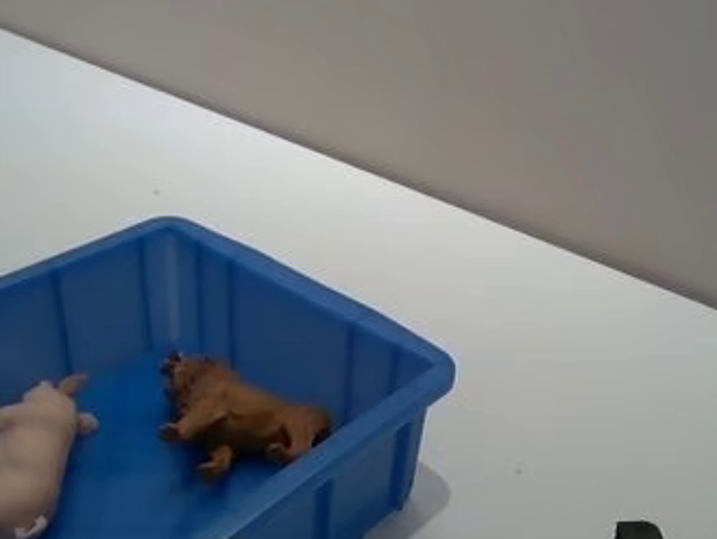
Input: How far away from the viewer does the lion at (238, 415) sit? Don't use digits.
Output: Thirty-seven centimetres
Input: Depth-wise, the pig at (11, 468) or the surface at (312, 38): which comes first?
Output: The pig at (11, 468)
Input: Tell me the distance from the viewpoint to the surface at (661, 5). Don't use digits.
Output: Fifty centimetres
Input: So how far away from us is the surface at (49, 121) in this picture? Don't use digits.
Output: Sixty-nine centimetres
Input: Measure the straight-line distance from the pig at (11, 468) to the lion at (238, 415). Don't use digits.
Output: Nine centimetres
